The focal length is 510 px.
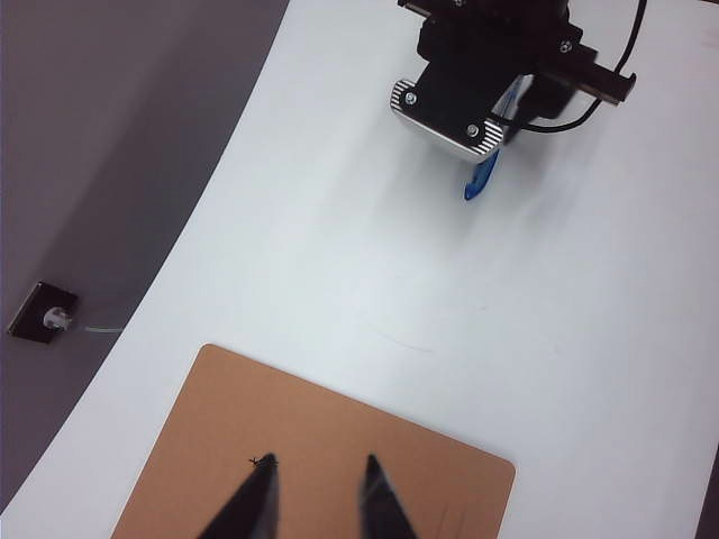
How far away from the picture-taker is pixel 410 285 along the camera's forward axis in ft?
1.34

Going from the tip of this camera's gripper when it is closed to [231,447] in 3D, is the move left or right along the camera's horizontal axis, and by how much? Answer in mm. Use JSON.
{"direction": "left", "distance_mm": 93}

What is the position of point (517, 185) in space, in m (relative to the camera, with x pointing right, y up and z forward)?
(0.122, 0.070, 0.422)

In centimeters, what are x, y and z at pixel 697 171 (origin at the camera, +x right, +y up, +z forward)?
(26.1, 7.9, 40.8)

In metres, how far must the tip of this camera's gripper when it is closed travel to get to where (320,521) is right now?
0.30

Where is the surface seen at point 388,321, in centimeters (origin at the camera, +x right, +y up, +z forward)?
(1.5, -4.0, 40.1)

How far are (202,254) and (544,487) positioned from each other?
321 mm

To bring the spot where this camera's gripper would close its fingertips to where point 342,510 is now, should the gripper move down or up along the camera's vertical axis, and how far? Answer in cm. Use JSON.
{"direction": "down", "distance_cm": 13.0}

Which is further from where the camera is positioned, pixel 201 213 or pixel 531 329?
pixel 201 213

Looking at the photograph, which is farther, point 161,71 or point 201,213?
point 161,71

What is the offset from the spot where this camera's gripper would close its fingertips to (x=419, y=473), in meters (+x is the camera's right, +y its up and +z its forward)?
(0.045, -0.105, 0.265)

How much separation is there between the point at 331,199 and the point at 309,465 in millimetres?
215

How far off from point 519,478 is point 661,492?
0.09 meters

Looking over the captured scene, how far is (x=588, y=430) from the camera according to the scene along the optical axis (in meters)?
0.36

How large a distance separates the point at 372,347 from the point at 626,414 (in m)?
0.19

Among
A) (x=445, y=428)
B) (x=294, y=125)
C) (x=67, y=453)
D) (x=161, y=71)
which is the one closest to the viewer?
(x=445, y=428)

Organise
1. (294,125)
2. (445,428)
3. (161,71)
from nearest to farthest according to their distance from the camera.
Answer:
(445,428)
(294,125)
(161,71)

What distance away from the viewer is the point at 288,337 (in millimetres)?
406

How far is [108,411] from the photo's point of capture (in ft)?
1.33

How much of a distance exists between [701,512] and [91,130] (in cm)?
83.0

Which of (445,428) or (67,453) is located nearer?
(445,428)

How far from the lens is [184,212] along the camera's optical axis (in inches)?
38.97

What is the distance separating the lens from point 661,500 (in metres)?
0.34

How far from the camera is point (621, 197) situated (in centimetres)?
40.8

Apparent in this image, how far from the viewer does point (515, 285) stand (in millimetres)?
397

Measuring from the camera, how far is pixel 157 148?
2.862 ft

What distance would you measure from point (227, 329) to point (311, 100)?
0.22 m
